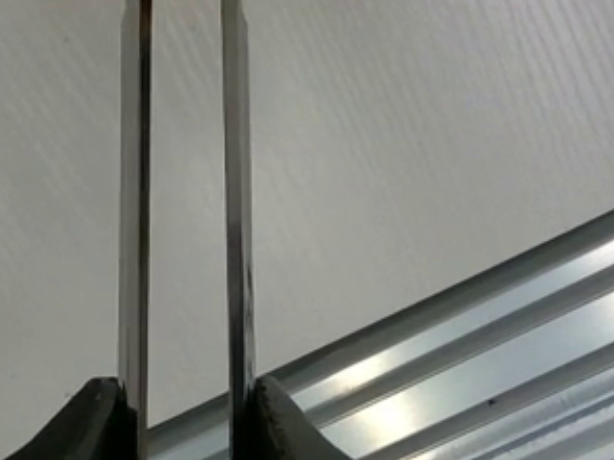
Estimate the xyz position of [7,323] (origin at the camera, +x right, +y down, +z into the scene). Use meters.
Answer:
(-0.104, 0.032, 0.270)

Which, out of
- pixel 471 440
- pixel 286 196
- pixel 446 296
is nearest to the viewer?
pixel 286 196

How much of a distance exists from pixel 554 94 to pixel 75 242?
0.523 ft

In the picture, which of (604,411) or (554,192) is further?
(604,411)

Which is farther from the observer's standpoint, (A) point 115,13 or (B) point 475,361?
(B) point 475,361

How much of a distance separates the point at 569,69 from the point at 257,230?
0.354 ft

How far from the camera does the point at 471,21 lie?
0.259 meters

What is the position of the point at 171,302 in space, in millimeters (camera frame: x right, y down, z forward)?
(-47, 25, 277)

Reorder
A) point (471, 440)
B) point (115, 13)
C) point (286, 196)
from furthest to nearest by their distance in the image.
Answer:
point (471, 440) → point (286, 196) → point (115, 13)

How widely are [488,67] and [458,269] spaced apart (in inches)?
2.66

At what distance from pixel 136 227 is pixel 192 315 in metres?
0.038

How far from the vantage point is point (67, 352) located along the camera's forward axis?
0.277 metres

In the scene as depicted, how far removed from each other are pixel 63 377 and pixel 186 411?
0.154ft

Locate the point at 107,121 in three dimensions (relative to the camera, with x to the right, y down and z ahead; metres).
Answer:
(-0.063, -0.034, 0.252)

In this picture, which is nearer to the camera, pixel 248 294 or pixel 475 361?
pixel 248 294

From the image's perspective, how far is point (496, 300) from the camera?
0.968 ft

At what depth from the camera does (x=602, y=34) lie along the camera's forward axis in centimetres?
26.7

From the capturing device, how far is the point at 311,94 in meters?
0.259

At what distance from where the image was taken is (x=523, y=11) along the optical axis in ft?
0.855

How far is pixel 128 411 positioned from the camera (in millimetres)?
134

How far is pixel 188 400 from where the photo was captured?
11.48 inches

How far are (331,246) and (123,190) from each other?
72 mm

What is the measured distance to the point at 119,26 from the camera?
24.2cm
